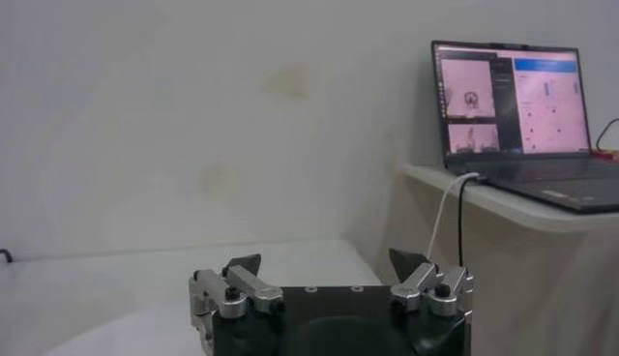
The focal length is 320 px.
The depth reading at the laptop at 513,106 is 0.651 m.
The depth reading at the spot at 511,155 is 0.638 m.
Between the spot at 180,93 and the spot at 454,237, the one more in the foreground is the spot at 180,93.
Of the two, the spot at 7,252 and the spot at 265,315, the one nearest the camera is the spot at 265,315.
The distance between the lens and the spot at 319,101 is 0.635 m.
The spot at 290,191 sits 0.663 m from the camera.
